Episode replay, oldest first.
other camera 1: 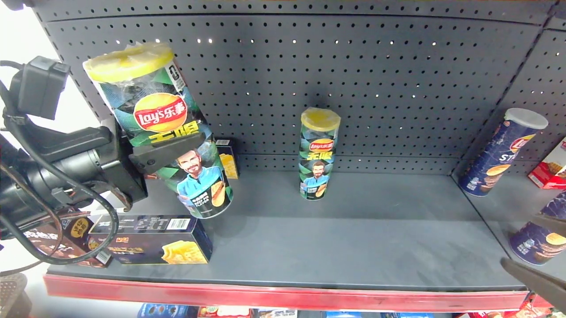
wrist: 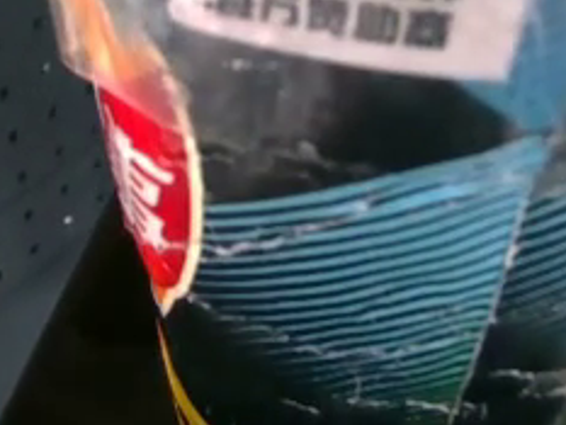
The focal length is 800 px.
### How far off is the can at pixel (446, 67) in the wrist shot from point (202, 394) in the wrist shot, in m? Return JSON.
{"answer_m": 0.035}

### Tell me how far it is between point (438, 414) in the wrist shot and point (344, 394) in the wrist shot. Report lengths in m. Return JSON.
{"answer_m": 0.008}

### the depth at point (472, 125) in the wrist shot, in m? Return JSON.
{"answer_m": 0.047}

